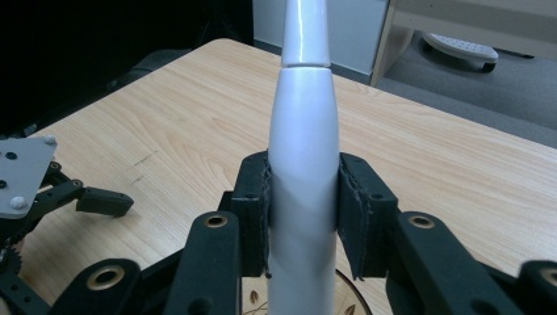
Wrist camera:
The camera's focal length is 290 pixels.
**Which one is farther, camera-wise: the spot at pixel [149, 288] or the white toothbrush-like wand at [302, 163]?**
the white toothbrush-like wand at [302, 163]

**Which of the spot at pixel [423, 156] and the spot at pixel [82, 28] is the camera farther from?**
the spot at pixel [82, 28]

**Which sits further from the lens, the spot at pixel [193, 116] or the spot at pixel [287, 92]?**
the spot at pixel [193, 116]

